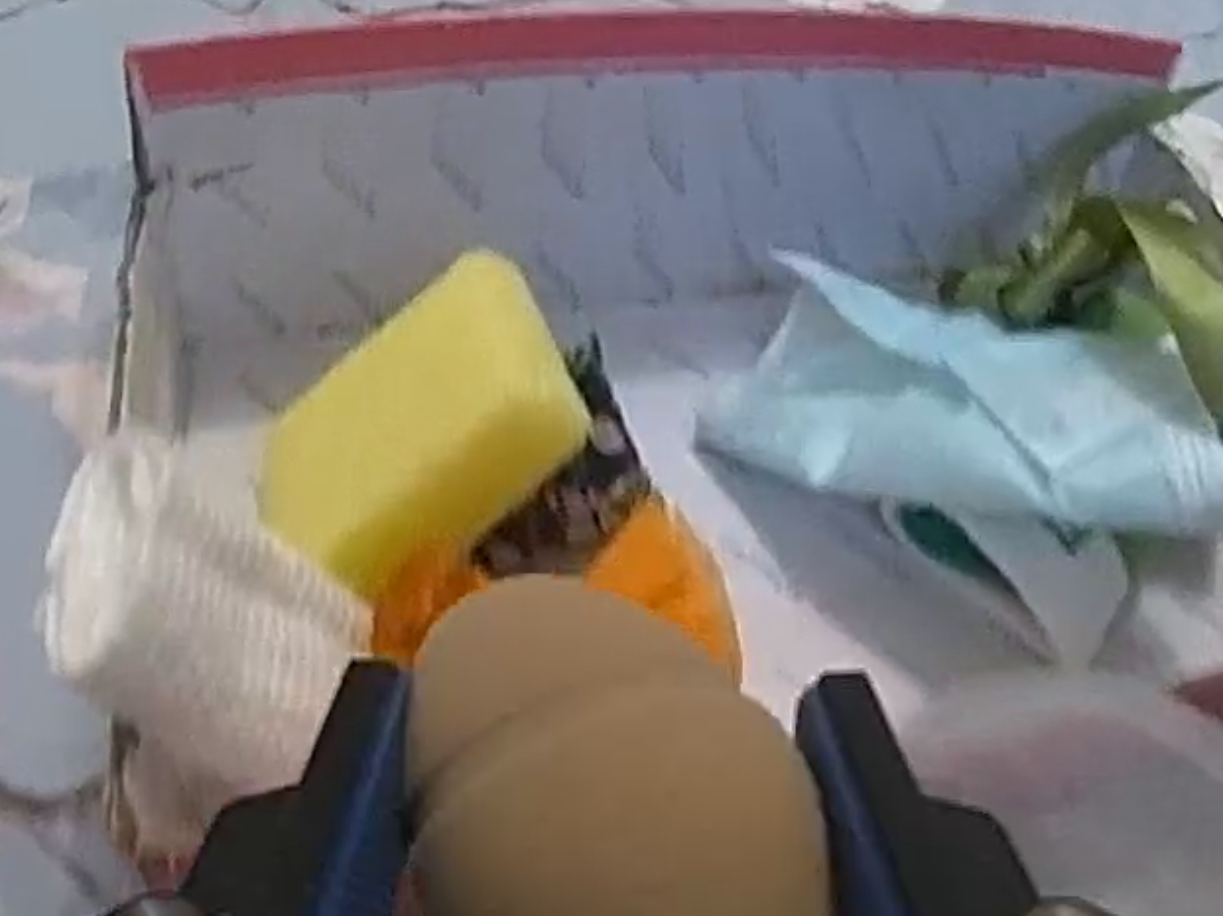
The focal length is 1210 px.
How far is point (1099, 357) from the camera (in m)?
0.247
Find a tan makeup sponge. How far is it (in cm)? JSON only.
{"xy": [629, 848], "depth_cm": 9.4}
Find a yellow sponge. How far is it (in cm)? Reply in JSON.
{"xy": [432, 434], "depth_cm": 23.1}
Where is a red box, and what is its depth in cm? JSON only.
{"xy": [648, 46], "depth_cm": 27.6}
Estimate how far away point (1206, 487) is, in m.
0.213
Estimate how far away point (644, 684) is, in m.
0.106
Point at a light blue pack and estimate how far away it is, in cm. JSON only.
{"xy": [1003, 424], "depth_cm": 23.8}
